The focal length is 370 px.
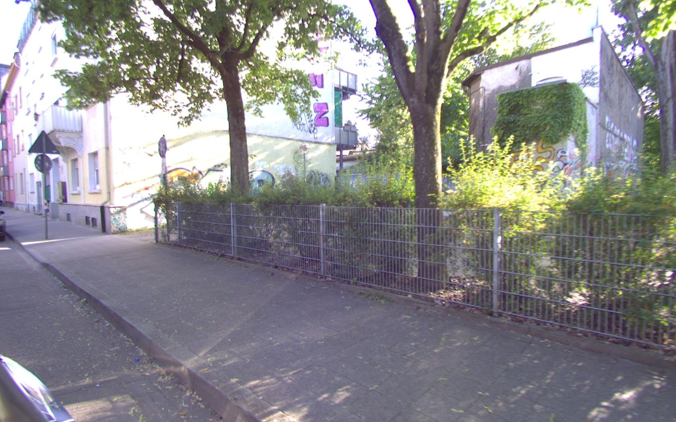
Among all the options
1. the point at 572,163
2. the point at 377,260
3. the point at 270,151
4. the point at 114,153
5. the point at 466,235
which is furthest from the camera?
the point at 270,151

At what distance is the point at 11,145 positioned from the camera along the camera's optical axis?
35.0 metres

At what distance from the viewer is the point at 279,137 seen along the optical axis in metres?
17.8

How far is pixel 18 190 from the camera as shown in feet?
107

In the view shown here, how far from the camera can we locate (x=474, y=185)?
442 centimetres

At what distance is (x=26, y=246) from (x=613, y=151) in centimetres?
2544

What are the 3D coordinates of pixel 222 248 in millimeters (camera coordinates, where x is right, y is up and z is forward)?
(-2397, -749, 7566)

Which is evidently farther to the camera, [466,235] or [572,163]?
[572,163]

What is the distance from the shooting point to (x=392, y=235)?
187 inches

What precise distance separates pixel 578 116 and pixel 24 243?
1930cm

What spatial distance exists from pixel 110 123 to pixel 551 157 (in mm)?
15274

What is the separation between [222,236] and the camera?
7672 millimetres

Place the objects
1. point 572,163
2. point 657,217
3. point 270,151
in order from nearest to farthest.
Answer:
point 657,217 → point 572,163 → point 270,151

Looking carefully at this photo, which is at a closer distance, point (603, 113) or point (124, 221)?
point (124, 221)

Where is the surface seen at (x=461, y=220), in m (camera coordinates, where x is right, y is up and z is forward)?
(1.33, -0.10, 4.03)

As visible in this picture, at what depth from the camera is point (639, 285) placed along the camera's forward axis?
12.2 feet

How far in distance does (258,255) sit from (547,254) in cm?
504

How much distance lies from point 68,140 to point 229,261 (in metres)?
12.6

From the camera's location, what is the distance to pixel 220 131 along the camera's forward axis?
15472mm

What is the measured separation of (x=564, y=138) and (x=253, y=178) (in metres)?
11.1

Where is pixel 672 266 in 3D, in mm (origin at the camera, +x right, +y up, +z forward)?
(2577, -412, 2912)

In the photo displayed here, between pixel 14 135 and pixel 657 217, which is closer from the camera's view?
pixel 657 217

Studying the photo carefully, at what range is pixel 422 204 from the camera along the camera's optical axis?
16.2 feet
